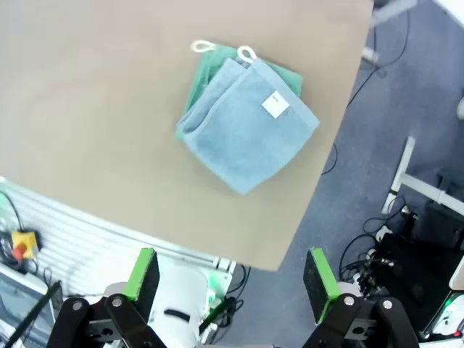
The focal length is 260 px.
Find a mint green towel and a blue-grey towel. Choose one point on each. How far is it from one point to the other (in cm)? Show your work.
Mint green towel: pixel (211, 69), depth ≈ 40.0 cm
Blue-grey towel: pixel (250, 127), depth ≈ 41.7 cm
Gap across the image ≈ 11.4 cm
Depth gap = 41.7 - 40.0 = 1.7 cm
Total distance = √(gap across the image² + depth gap²) = √(11.4² + 1.7²) = 11.5 cm
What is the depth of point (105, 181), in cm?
46.6
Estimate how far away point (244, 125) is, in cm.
41.5
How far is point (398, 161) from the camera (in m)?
1.38
